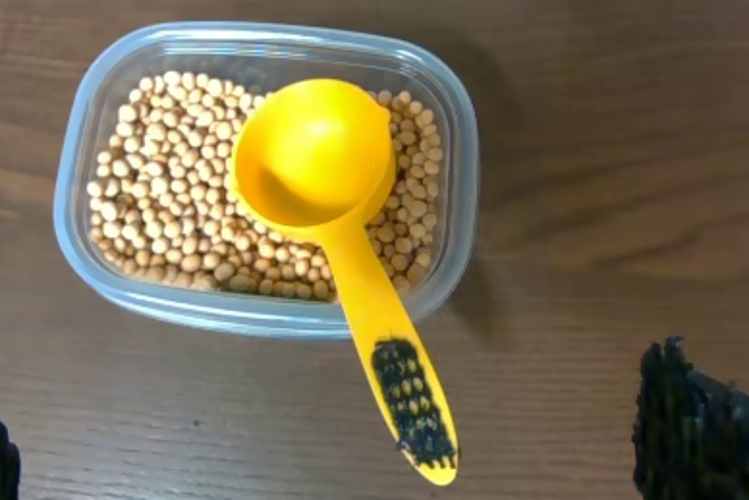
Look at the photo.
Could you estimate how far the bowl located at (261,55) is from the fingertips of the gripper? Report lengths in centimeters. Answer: Looks like 19.4 cm.
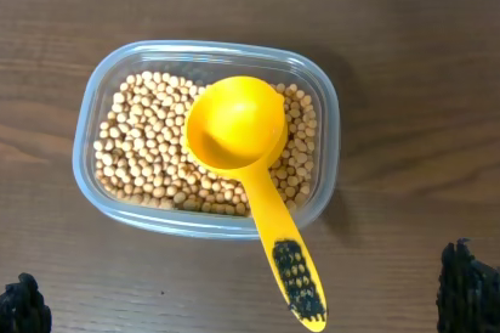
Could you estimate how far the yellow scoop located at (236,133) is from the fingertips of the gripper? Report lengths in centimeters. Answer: Looks like 17.7 cm.
